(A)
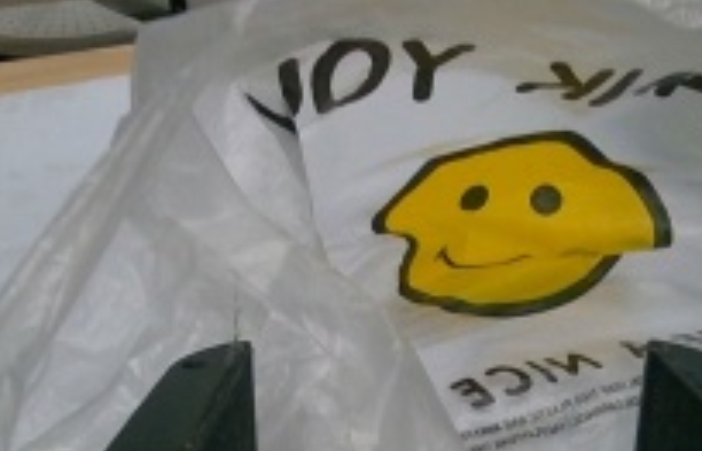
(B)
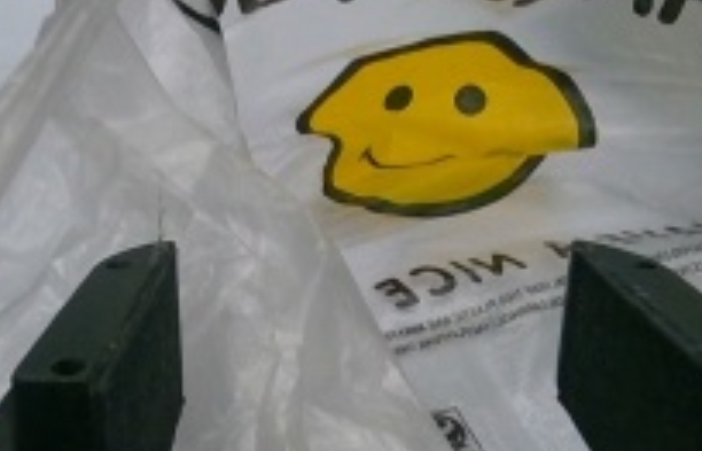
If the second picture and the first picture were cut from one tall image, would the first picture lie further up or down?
up
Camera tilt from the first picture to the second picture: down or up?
down
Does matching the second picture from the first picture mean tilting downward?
yes
